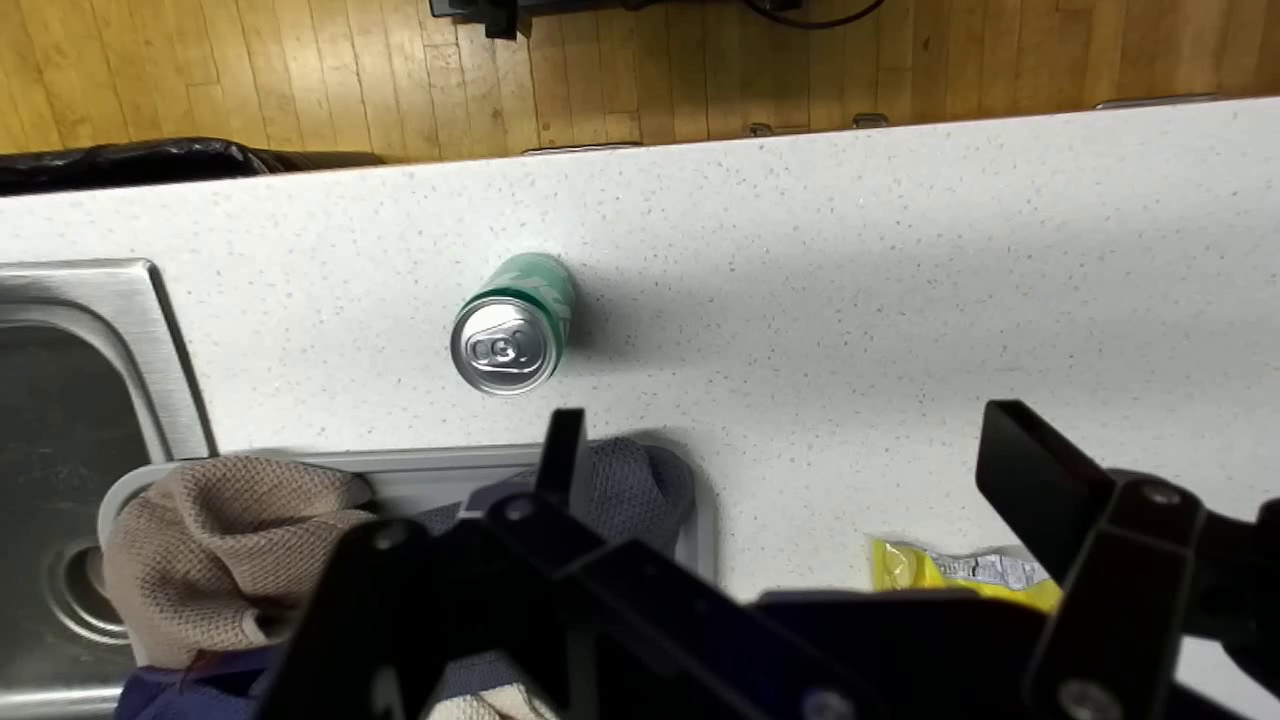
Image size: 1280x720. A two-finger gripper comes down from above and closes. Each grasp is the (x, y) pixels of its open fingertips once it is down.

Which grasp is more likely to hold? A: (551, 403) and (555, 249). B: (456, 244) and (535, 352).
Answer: A

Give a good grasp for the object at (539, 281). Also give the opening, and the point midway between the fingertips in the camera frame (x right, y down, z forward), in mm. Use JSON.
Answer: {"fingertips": [[450, 292], [577, 361]], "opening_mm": 77, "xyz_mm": [-71, -13, 394]}

